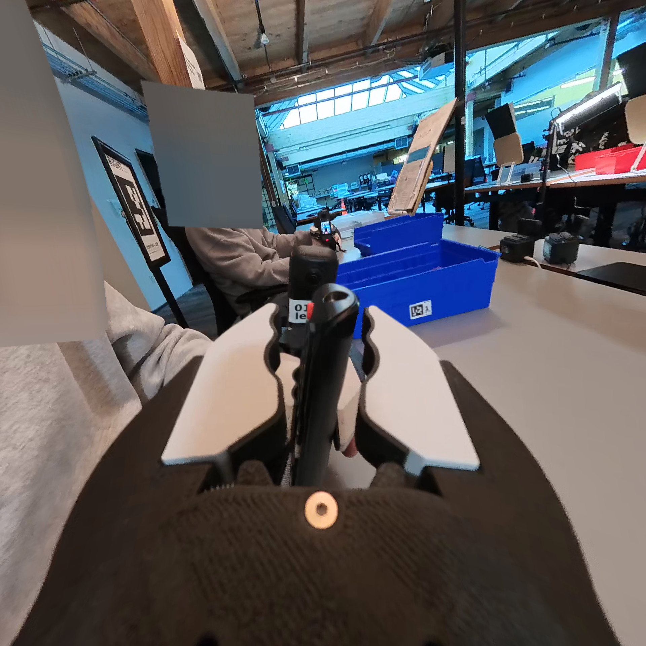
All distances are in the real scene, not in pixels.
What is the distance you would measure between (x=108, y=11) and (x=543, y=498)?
17.603 ft

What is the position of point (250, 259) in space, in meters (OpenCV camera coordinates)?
(-0.273, -0.240, 1.027)

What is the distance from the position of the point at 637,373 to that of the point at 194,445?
0.459 metres

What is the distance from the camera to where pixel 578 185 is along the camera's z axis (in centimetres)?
168.7

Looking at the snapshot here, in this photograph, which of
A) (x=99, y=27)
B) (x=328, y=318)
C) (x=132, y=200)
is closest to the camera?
(x=328, y=318)

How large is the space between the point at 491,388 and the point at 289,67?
6.280m

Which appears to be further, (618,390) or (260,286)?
(260,286)

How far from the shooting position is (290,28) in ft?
13.722

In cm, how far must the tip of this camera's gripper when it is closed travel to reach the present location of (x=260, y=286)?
97.3

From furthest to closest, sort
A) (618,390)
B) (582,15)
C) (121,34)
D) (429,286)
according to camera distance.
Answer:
(582,15)
(121,34)
(429,286)
(618,390)

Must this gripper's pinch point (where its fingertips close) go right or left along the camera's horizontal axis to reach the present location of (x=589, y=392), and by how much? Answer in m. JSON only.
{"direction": "right", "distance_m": 0.296}

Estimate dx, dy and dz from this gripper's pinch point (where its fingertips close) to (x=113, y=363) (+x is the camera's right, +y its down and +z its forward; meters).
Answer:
(-0.251, 0.056, 0.179)

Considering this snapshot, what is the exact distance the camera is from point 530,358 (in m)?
0.368

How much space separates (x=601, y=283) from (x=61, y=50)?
17.133 feet

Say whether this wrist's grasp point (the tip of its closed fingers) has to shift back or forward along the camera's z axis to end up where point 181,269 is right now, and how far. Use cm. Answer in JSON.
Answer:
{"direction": "forward", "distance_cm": 456.3}

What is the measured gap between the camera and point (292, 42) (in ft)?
14.835

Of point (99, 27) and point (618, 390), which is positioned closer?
point (618, 390)

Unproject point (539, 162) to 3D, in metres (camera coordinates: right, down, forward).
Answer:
(1.975, -1.466, 2.469)

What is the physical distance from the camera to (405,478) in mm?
65

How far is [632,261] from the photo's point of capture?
0.549m

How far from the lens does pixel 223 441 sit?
66 millimetres

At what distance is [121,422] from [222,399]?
323 millimetres

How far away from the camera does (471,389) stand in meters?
0.083

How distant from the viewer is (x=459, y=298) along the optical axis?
495 millimetres

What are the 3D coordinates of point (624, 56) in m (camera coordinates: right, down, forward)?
(1.453, -1.281, 1.304)

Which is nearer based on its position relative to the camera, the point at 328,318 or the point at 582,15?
the point at 328,318

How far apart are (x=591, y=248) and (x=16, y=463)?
3.384ft
